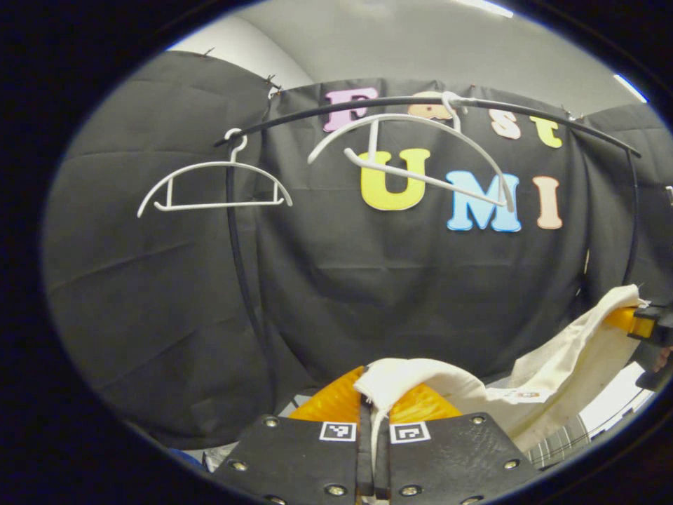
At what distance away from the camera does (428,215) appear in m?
0.872

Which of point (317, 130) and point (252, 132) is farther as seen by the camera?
point (317, 130)

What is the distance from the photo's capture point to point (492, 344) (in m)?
0.866

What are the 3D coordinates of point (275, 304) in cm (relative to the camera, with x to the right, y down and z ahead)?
(-31.5, 29.2, 108.5)

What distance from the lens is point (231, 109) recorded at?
0.798m

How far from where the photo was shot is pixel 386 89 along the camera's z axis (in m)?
0.879

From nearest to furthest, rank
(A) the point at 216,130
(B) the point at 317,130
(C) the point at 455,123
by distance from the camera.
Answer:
(C) the point at 455,123 < (A) the point at 216,130 < (B) the point at 317,130

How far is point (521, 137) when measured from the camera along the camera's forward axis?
2.300ft

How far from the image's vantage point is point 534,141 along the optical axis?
2.216ft

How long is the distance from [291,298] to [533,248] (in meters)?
1.218

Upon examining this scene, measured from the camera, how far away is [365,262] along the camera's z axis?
37.30 inches

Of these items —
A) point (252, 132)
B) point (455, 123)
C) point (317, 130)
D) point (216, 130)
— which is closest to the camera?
point (455, 123)

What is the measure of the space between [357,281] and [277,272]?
389mm

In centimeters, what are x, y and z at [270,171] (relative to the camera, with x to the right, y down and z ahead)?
(-34.0, -44.8, 101.3)

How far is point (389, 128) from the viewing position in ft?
2.915

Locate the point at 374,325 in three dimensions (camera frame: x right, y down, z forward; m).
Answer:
(0.167, 0.382, 0.966)

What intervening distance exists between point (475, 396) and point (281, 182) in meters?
1.077

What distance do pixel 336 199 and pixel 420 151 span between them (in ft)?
1.501

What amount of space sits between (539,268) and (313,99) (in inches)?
62.00

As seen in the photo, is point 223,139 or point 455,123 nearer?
point 455,123

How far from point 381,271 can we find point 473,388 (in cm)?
81.1

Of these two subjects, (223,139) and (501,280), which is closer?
(223,139)

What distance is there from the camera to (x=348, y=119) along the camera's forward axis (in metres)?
0.936
